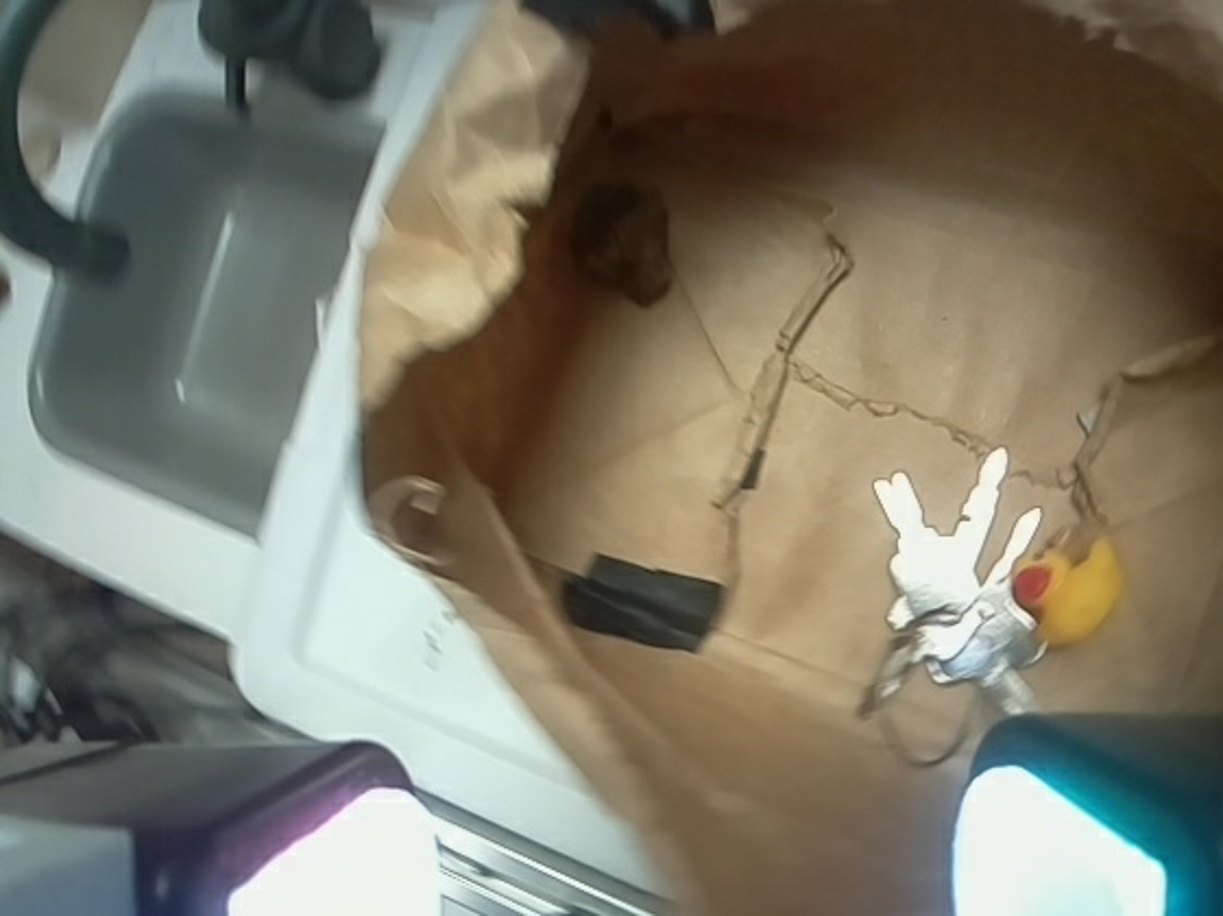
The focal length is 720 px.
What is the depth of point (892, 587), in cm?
24.0
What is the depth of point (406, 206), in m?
0.15
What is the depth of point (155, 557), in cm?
32.0
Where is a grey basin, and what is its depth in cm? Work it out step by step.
Position in the image: (171, 369)
Edge pixels: (131, 482), (245, 122)
Apparent size = √((245 − 131)² + (482 − 122)²) = 378 px
Physical size ≈ 17.6 cm
Depth = focal length × physical size / apparent size = 720 × 17.6 / 378 = 33.5 cm
